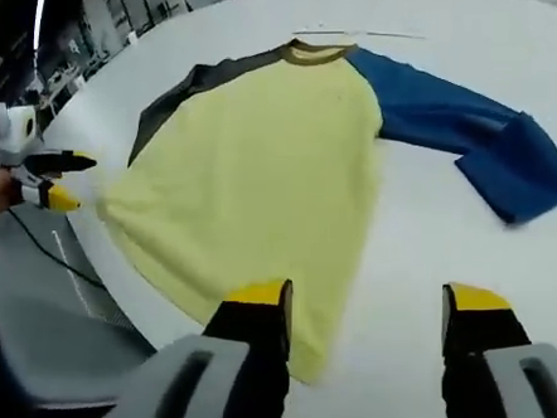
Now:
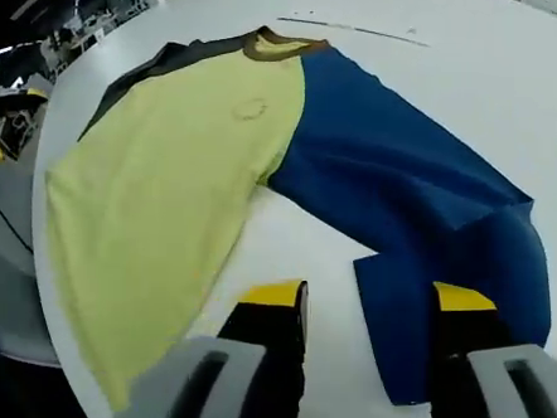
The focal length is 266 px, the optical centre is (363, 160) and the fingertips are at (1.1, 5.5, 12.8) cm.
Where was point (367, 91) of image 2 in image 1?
[410, 75]
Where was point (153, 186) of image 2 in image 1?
[261, 178]
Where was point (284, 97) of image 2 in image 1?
[352, 88]
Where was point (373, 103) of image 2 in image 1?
[421, 82]
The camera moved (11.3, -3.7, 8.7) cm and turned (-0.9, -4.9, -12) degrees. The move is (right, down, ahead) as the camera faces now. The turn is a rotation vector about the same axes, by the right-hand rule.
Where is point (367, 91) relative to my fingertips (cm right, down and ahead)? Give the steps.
Same point in image 1: (410, 75)
Lens distortion: small
Corrected for the turn = (410, 75) rotated by (0.9, 4.9, 12) degrees = (452, 83)
Disparity in x = 452 − 367 = 85 px
Pixels from centre = 452 − 363 = 89 px
Depth = (focal length × move right − pixels from centre × move ahead) / disparity = (266 × 11.3 − 89 × 8.7) / 85 = (3005.8 − 774.3) / 85 = 2231.5 / 85 = 26.3 cm
Right of the camera ≈ 0.4 cm
Down from the camera ≈ -7.0 cm
From the fingertips = (right, down, depth) − fingertips = (0.4, -7.0, 26.3) − (1.1, 5.5, 12.8) = (-0.7, -12.5, 13.5) cm
If I closed now, would that point be between the fingertips? no
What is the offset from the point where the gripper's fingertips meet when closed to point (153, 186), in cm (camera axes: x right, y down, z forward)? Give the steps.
Same point in image 1: (261, 178)
Lens distortion: too large to triangulate
Depth by eye ≈ 17.6 cm
Right of the camera ≈ -18.2 cm
Down from the camera ≈ 2.3 cm
From the fingertips = (right, down, depth) − fingertips = (-18.2, 2.3, 17.6) − (1.1, 5.5, 12.8) = (-19.3, -3.2, 4.8) cm
If I closed now, would that point be between the fingertips? no
